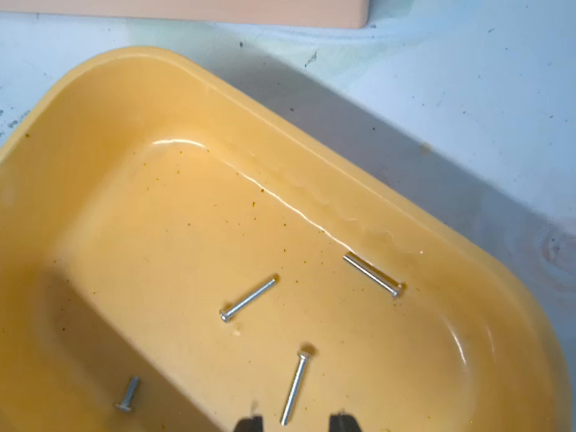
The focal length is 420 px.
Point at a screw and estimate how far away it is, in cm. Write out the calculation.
Pixel: (227, 312)
Opposite edges: (221, 319), (276, 274)
Size in the image = sqrt((276 - 221)**2 + (319 - 274)**2) = 71 px
Real size ~ 3.6 cm
Distance = focal length * real size / size in the image = 420 * 3.6 / 71 = 21.3 cm
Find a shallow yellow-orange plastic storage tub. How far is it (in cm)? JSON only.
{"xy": [153, 195], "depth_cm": 24.6}
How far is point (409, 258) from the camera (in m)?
0.20
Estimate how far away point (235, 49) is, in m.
0.27
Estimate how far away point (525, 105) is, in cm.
23.8
